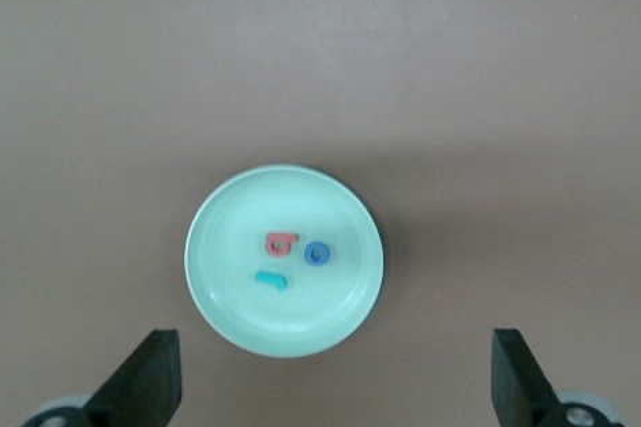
Q: Please estimate how far the green plate at (326,307) lies ahead of the gripper tips along its pointing axis. (Unit: centimeters) A rough figure will do.
A: 38
Q: gripper has to go left to reach the green plate at (326,307)? Yes or no?
A: Yes
